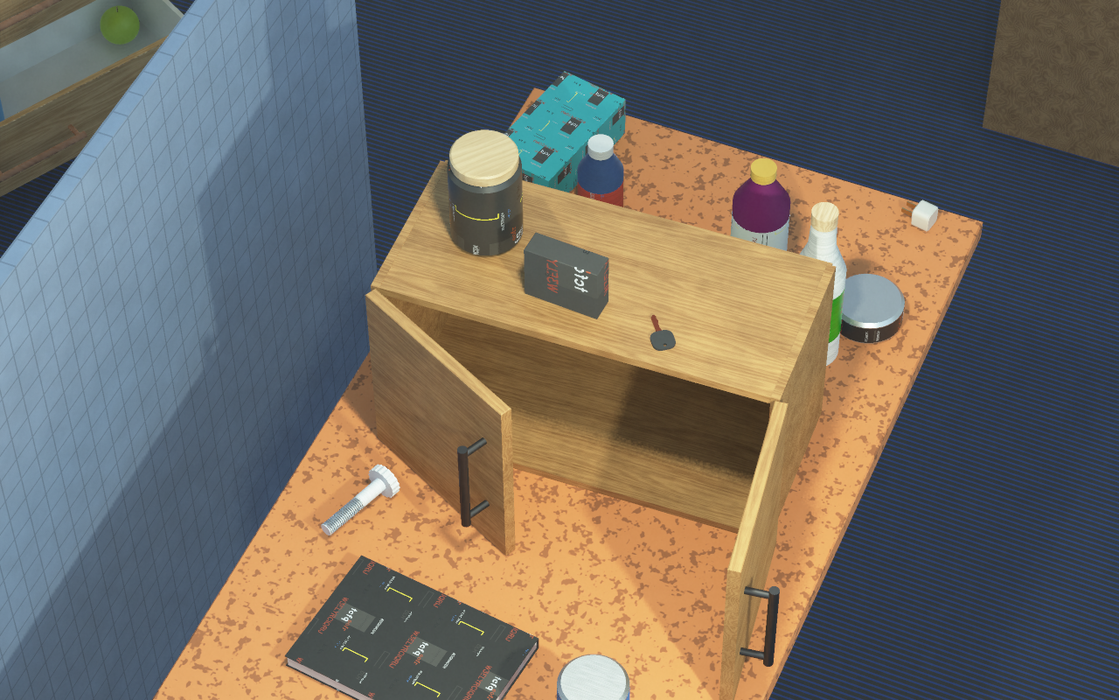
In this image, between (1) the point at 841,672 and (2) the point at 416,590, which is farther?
(1) the point at 841,672

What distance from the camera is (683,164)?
138.65 inches

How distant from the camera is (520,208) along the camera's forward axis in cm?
306.8

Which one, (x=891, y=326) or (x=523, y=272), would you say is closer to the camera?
(x=523, y=272)

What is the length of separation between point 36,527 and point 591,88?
2.845 feet

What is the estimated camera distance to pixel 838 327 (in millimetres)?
3276

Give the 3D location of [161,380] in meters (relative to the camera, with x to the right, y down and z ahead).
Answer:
(-0.477, 0.036, 3.437)

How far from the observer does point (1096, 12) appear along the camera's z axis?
4.572 meters

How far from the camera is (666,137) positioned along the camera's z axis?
3.552m

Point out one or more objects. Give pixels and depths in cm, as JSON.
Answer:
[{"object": "plug", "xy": [922, 214], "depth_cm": 342.9}, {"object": "bolt", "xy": [364, 497], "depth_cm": 315.8}]

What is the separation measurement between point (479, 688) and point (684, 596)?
255mm

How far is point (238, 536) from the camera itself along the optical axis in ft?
12.609

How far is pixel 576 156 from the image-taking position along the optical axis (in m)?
3.461

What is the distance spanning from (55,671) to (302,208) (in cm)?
68.8

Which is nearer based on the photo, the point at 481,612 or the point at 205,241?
the point at 481,612

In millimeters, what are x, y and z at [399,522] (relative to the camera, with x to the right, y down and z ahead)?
(-176, 191, 3167)

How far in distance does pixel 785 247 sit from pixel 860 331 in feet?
0.437

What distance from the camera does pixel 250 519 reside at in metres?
3.867
